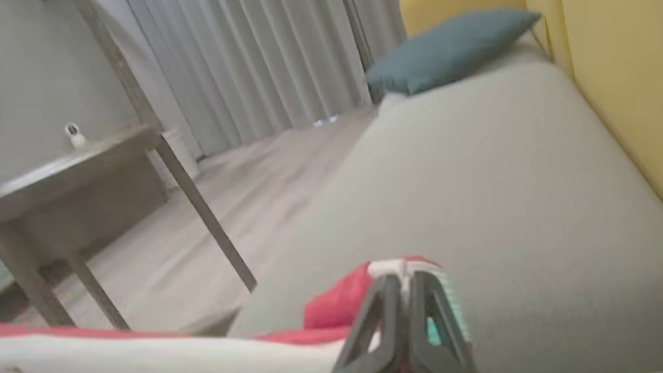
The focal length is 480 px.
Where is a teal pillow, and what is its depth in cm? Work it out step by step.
Pixel: (450, 50)
Edges: (377, 87), (528, 12)
Apparent size = √((528 − 377)² + (87 − 12)²) = 169 px
Physical size ≈ 53.6 cm
Distance = focal length × physical size / apparent size = 480 × 53.6 / 169 = 152.2 cm
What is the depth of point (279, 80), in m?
3.70
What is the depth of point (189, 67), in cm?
375.0
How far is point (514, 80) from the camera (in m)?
1.21
